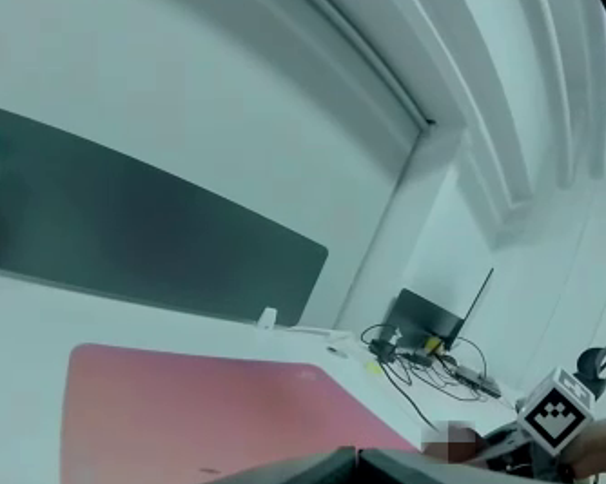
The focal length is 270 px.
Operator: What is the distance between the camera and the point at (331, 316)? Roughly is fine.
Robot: roughly 1.17 meters
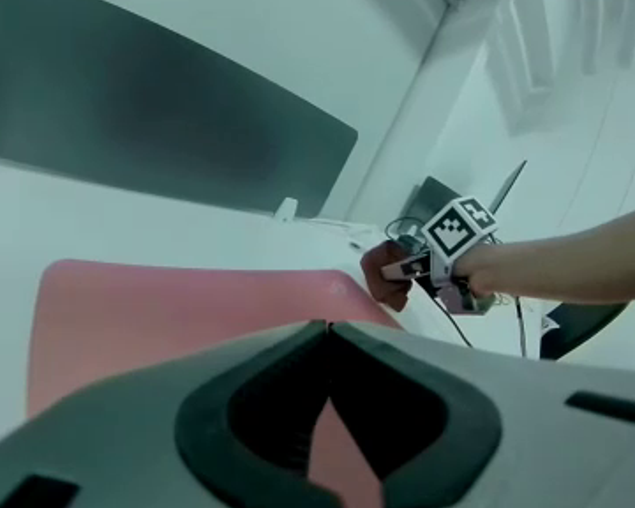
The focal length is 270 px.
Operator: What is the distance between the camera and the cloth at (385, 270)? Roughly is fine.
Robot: roughly 0.46 meters
